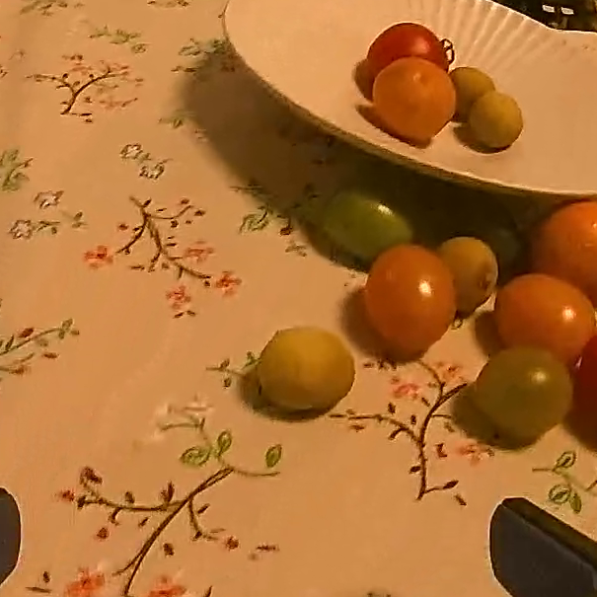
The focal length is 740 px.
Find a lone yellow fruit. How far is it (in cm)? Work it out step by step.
Location: (306, 370)
Opposite edges: (250, 371), (355, 371)
Apparent span = 355 - 250 = 105 px
Physical span: about 3.0 cm
Distance = focal length * physical span / apparent span = 740 * 3.0 / 105 = 21.1 cm
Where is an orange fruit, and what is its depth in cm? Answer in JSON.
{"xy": [413, 101], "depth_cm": 29.7}
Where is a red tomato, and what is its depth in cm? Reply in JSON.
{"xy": [407, 46], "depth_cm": 32.4}
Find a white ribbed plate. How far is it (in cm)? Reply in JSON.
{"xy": [561, 147], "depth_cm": 31.6}
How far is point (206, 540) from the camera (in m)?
0.184
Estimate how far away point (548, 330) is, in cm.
22.8
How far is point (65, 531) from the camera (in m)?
0.180
